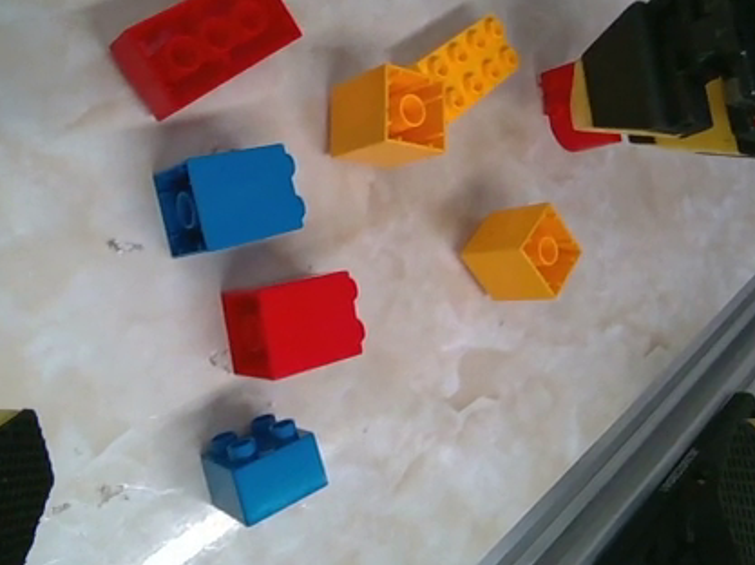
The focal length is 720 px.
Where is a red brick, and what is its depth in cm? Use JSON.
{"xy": [290, 323], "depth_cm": 24.7}
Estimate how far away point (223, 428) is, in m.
0.26
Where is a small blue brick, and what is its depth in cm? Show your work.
Location: (265, 469)
Opposite edges: (210, 493), (315, 440)
Span in the image = √((315 − 210)² + (493 − 440)²) = 118 px
Real span ≈ 4.1 cm
Depth = focal length × real span ÷ span in the image = 720 × 4.1 ÷ 118 = 25.0 cm
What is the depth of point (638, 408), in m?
0.41
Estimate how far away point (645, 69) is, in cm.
30.7
